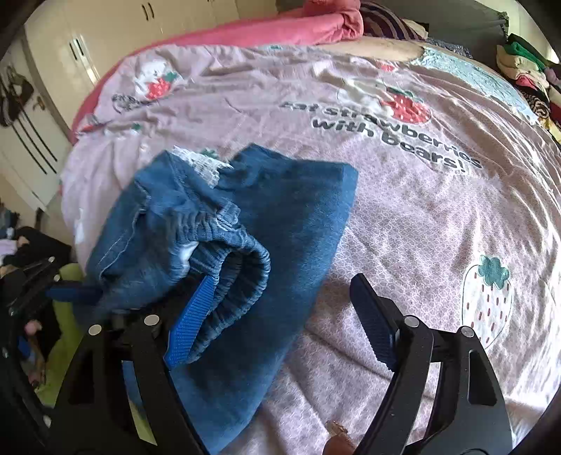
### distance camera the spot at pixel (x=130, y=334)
5.8 centimeters

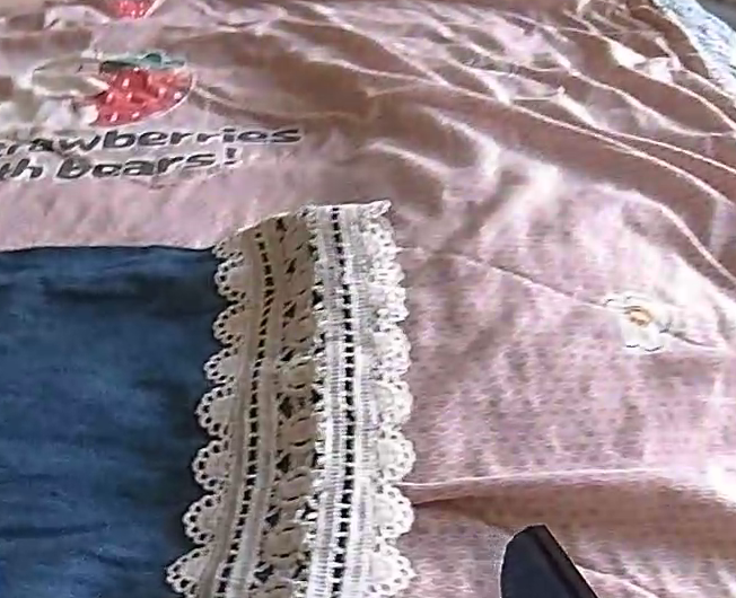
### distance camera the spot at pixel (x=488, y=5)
57.1 centimeters

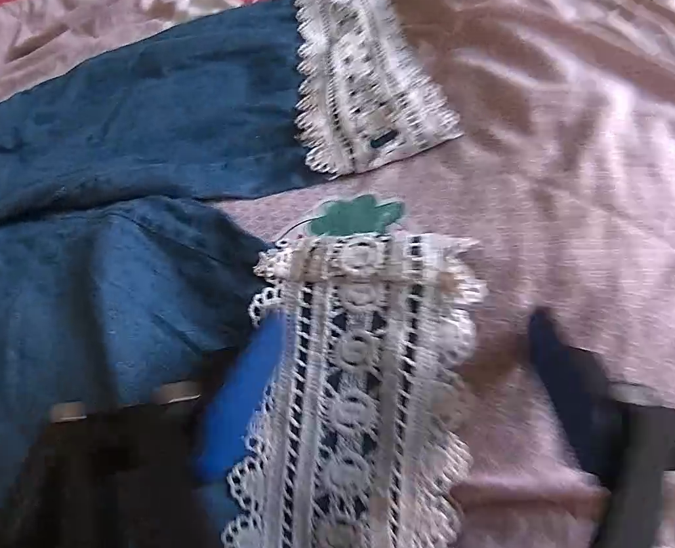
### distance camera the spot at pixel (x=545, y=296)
12.1 centimeters

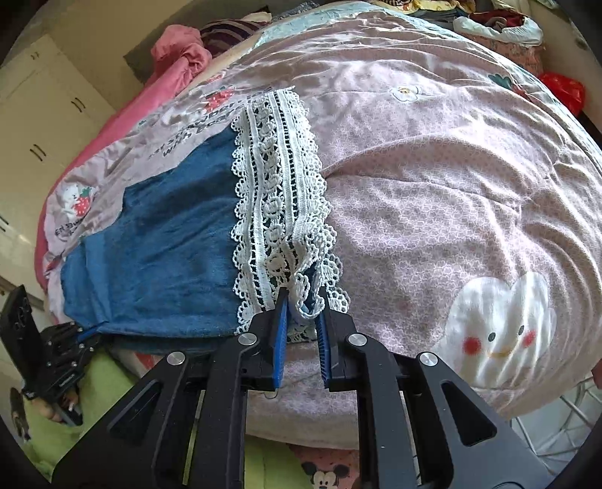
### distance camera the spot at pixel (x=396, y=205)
13.0 centimeters

